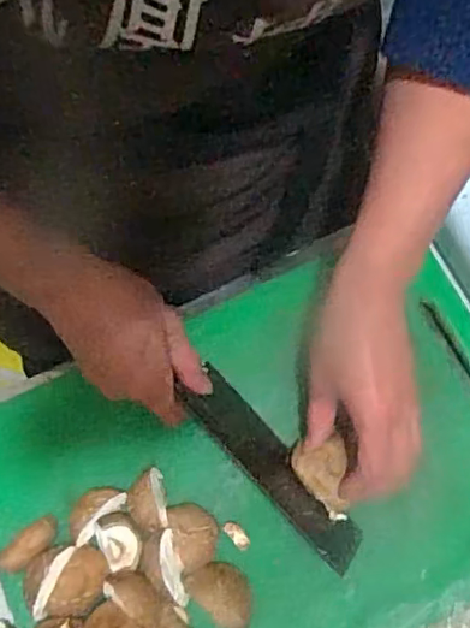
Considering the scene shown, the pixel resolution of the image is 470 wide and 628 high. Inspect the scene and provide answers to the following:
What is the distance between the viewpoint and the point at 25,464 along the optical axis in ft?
1.943

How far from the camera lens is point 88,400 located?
0.628m

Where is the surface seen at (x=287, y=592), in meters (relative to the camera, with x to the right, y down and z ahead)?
(0.044, 0.233, 0.557)

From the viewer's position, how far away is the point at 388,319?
0.495 m

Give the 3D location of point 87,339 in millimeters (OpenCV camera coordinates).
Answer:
(-102, 20, 477)

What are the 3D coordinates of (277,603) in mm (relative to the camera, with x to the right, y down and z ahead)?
(35, 241, 555)

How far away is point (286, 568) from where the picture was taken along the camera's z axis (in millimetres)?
566

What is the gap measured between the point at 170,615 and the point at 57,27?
416 mm

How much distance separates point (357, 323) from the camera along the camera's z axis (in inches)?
19.65

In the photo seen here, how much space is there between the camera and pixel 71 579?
0.521m

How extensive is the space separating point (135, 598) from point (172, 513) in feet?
0.243

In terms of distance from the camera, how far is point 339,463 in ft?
1.781

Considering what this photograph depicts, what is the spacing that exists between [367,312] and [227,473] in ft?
0.643

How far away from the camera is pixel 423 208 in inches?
18.69

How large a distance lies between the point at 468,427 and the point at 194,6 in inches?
18.05

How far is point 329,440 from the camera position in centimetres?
54.9

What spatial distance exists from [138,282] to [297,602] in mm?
293
